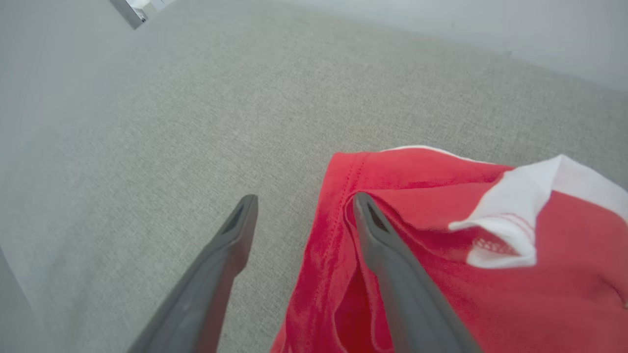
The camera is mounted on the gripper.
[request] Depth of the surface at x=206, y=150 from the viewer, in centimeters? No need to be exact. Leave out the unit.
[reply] 23
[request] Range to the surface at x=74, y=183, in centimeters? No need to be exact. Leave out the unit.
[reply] 26
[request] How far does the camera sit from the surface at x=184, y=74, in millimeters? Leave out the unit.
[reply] 292
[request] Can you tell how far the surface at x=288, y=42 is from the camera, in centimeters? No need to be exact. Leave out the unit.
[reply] 29
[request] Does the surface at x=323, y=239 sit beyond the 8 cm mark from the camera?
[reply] Yes
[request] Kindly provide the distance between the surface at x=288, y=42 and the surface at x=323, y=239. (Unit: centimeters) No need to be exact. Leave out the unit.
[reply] 26
